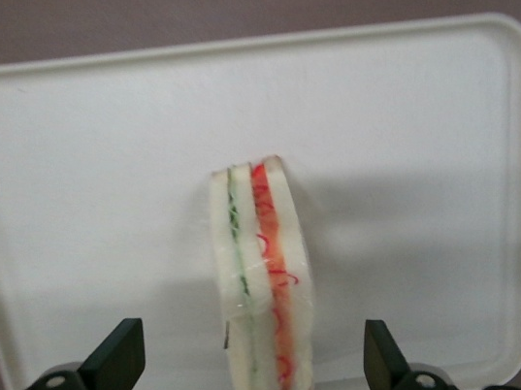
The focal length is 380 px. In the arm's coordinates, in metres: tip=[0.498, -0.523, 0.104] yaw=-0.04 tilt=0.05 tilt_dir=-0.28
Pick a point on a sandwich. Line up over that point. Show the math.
Sandwich: at (263, 298)
Going straight down, the gripper lands at: (258, 294)
Offset right in the image ≈ 0.003 m
Offset up in the image ≈ -0.002 m
Image right, in the arm's axes = (cos(yaw), sin(yaw)) = (cos(-0.04), sin(-0.04)) = (0.999, -0.040)
Image up, in the arm's axes = (-sin(yaw), cos(yaw)) = (0.040, 0.999)
Move = offset right × image right + offset up × image up = 0.003 × (0.999, -0.040) + (-0.002) × (0.040, 0.999) = (0.003, -0.002) m
Target = tip + move = (0.498, -0.523) + (0.003, -0.002) = (0.501, -0.525) m
Distance to move = √(0.003² + (-0.002)²) = 0.004 m
Lined up before the move (within 0.02 m)? 0.004 < 0.02, so yes
